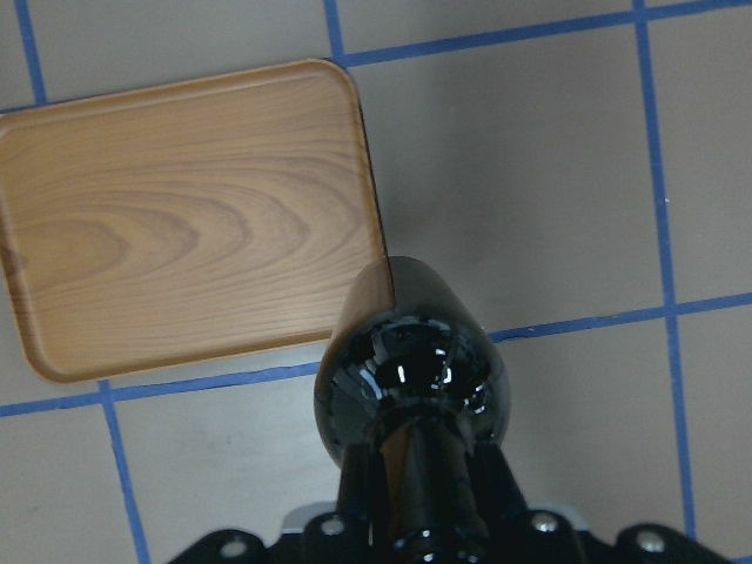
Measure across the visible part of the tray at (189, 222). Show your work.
True size: about 22.2 cm
Opposite edges: (164, 87), (211, 358)
Size in pixels = sqrt((211 - 164)^2 + (358 - 87)^2) = 275 px
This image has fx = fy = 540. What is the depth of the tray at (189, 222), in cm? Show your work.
Depth = focal length * true size / size in pixels = 540 * 22.2 / 275 = 43.6 cm
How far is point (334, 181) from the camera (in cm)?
44.1
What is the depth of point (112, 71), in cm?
43.2
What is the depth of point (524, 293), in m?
0.456
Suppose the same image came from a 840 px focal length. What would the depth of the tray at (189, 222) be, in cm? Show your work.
Depth = focal length * true size / size in pixels = 840 * 22.2 / 275 = 67.8 cm
